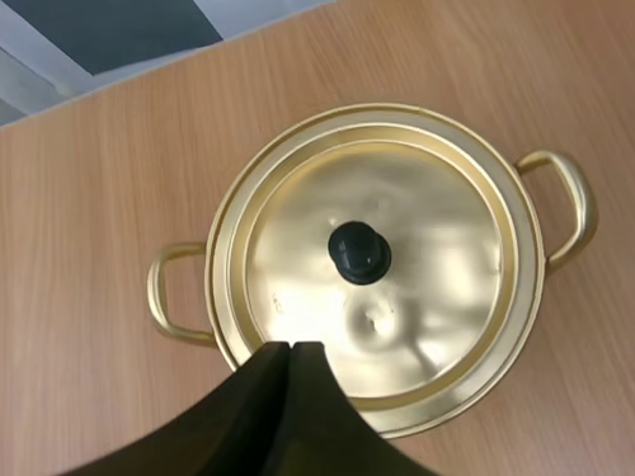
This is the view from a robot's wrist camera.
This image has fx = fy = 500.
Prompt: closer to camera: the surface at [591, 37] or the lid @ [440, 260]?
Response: The lid @ [440, 260].

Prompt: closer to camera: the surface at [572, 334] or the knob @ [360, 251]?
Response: The knob @ [360, 251].

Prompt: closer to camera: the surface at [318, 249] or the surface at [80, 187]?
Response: The surface at [318, 249].

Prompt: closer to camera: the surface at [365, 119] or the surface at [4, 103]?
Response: The surface at [365, 119].

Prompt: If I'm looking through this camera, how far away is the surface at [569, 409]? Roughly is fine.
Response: Approximately 10 inches.

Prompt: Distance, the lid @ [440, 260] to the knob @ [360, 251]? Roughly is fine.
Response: Approximately 2 inches.

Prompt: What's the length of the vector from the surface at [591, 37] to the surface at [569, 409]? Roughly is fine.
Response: Approximately 9 inches.

